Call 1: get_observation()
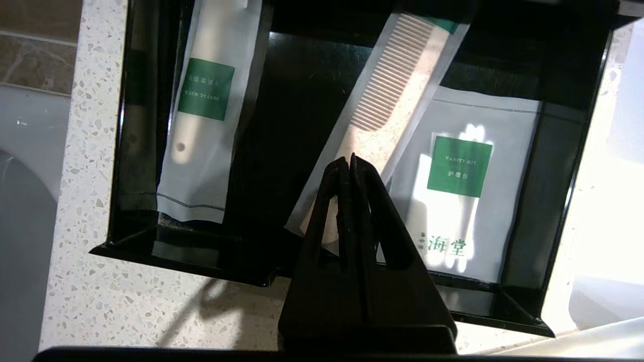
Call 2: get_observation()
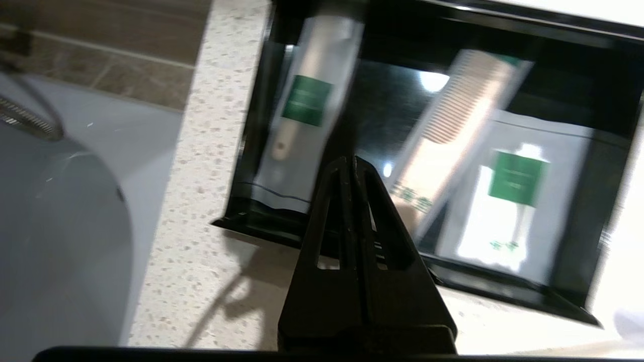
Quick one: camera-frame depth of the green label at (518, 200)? 20 centimeters, roughly.
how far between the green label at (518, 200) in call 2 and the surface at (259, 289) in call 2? 18 centimeters
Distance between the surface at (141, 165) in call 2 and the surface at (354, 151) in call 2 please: They're about 41 centimeters apart.
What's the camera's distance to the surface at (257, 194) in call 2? Its depth is about 22 centimeters.
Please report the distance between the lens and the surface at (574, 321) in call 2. 17 centimeters or so.
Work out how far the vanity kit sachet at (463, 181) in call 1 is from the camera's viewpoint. 17 centimeters or so.
